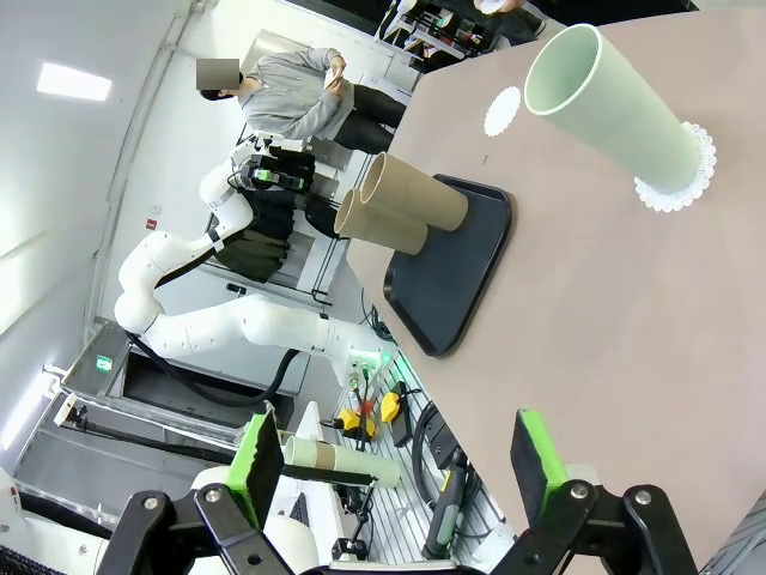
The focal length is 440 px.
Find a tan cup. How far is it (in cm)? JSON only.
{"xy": [395, 186], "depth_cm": 62.2}
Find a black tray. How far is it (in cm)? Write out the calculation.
Location: (435, 288)
Endpoints: (410, 333), (479, 184)
Apparent size = √((479 - 410)² + (333 - 184)²) = 164 px
Real size ≈ 26.4 cm
Distance from the camera = focal length · real size / apparent size = 440 · 26.4 / 164 = 70.8 cm
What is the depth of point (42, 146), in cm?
206.0
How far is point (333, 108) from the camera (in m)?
2.153
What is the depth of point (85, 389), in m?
3.624
